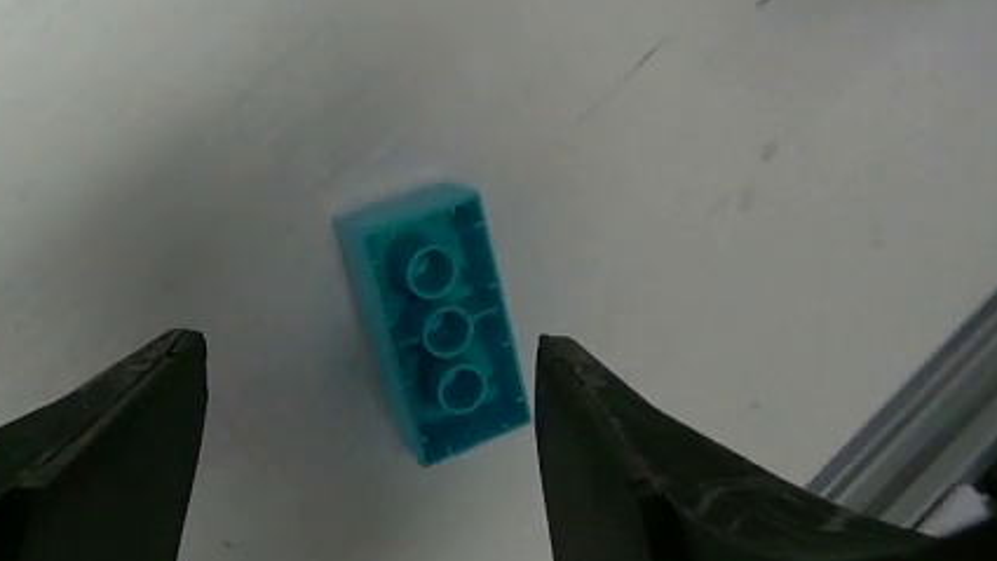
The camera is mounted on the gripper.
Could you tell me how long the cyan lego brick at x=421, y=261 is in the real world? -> 7 centimetres, roughly.
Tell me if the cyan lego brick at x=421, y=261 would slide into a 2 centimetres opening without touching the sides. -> No
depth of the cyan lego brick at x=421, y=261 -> Somewhere near 22 centimetres.
